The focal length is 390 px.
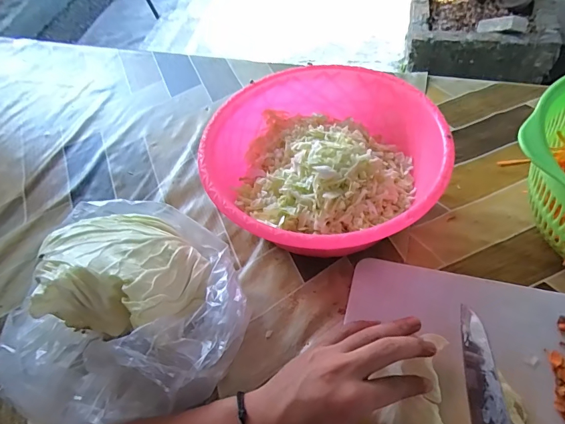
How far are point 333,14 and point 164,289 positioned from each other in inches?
88.53

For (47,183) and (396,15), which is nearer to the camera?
(47,183)

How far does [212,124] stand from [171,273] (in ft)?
0.540

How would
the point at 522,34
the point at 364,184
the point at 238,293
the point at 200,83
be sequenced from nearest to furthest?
the point at 238,293, the point at 364,184, the point at 200,83, the point at 522,34

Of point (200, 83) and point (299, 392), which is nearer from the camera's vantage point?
point (299, 392)

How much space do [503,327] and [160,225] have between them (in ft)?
1.089

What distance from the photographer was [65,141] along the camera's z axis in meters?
0.560

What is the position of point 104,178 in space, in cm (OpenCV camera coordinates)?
(-22.5, -4.2, 50.8)

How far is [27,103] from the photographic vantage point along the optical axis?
0.618 meters

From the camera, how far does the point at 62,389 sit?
0.328 metres

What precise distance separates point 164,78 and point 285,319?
444 mm

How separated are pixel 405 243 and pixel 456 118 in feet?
0.712

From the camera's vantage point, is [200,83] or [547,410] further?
[200,83]

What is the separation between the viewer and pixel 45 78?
651 millimetres

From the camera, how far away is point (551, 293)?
1.141 ft

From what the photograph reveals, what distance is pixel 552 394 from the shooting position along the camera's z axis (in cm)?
29.7

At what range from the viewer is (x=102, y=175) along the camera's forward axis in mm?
512

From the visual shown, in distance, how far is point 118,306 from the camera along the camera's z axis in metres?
0.306

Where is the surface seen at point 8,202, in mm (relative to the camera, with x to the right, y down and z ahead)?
(-332, -10, 492)

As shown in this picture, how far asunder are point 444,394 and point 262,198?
0.237 meters

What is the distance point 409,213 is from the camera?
0.321m

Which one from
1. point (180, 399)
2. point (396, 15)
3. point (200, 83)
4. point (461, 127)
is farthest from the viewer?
point (396, 15)

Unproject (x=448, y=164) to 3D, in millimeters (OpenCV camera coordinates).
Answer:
(153, -44, 352)
